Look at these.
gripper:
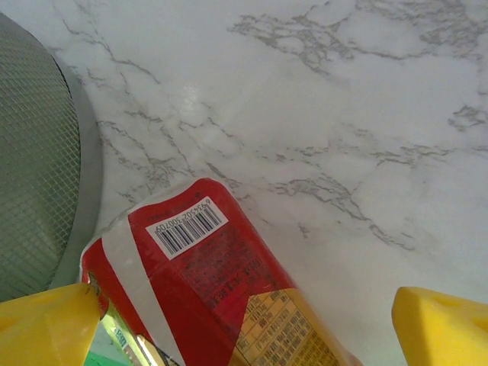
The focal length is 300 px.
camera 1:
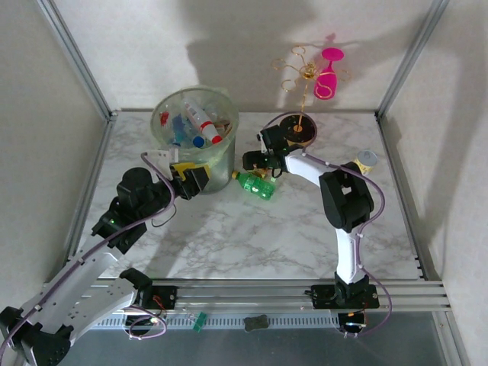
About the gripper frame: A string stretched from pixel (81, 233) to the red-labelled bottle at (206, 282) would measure 3.9 inches.
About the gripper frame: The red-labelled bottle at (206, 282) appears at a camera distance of 3.3 inches.
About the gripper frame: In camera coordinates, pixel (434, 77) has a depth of 5.3 inches.
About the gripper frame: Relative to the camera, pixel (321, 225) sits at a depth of 5.4 inches.
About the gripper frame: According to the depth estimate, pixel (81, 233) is 5.9 inches from the camera.
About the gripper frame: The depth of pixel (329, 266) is 5.2 inches.
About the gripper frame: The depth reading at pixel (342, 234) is 5.3 inches.
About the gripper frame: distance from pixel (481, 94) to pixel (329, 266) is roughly 4.0 inches
